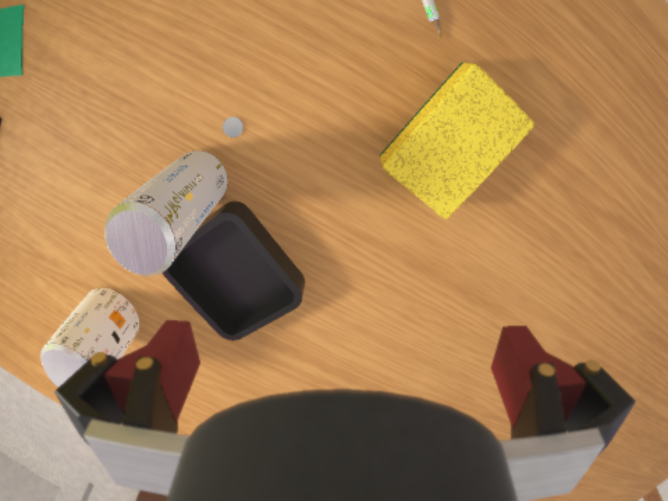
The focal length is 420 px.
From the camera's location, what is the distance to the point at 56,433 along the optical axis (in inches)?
77.59

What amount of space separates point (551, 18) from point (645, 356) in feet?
1.485

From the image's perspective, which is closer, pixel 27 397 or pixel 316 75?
pixel 316 75

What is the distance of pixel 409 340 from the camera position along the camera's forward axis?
0.442 m

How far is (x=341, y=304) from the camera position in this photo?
423mm

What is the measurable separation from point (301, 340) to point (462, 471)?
0.401 m

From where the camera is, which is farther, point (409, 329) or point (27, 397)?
point (27, 397)

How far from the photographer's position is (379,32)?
0.303 meters

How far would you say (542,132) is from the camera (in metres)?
0.333

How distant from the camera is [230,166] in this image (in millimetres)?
360

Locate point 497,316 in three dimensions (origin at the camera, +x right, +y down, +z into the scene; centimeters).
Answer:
(17.6, 7.1, 42.5)

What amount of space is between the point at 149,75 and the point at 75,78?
0.082m

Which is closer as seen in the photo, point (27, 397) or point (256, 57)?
point (256, 57)

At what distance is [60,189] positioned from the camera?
37.4 centimetres

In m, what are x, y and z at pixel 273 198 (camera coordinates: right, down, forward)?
(-0.054, -0.047, 0.373)

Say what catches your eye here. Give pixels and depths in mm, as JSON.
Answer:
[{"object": "can", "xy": [164, 213], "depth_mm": 246}, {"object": "sponge", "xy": [455, 139], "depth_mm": 305}, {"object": "tile", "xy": [0, 42], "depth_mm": 297}, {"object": "tray", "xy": [235, 273], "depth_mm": 407}, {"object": "coin", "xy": [233, 127], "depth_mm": 342}]

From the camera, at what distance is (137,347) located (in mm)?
466

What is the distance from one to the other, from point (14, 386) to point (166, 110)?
2382mm
